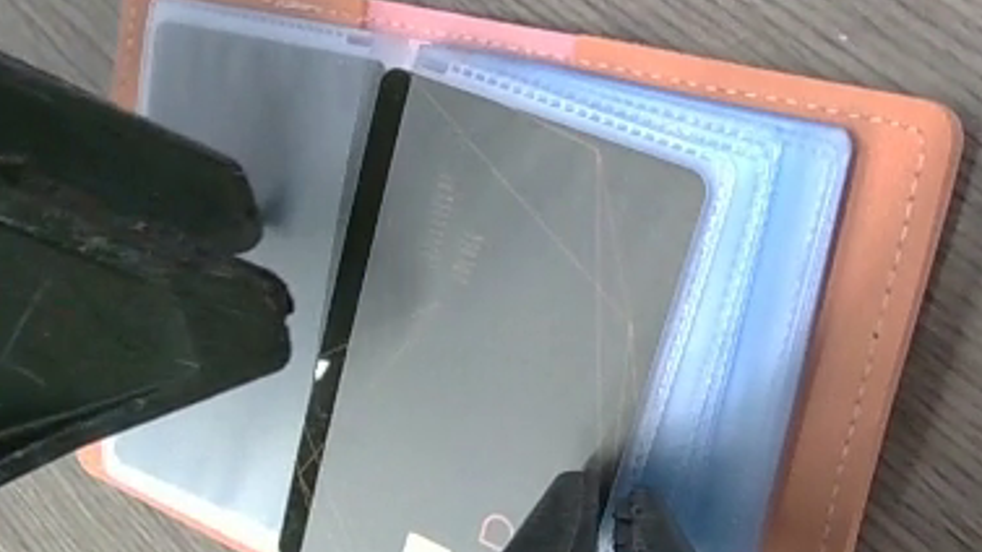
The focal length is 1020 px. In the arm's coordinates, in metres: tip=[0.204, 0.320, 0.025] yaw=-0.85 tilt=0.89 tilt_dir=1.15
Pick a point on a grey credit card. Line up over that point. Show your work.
Grey credit card: pixel (517, 253)
Going straight down, the gripper lands at: (602, 504)
Gap right in the picture ≈ -0.014 m
Gap up in the picture ≈ 0.037 m
Picture right, in the arm's axes = (cos(yaw), sin(yaw)) = (cos(-0.85), sin(-0.85)) = (0.660, -0.751)
Picture up, in the arm's axes = (-sin(yaw), cos(yaw)) = (0.751, 0.660)
Move = gap right * picture right + gap up * picture up = -0.014 * (0.660, -0.751) + 0.037 * (0.751, 0.660) = (0.019, 0.035) m
Target = tip + move = (0.204, 0.320) + (0.019, 0.035) = (0.223, 0.355) m
Length of the move = sqrt(0.019^2 + 0.035^2) = 0.040 m
Already lined up (within 0.02 m)? 0.040 >= 0.02, so no
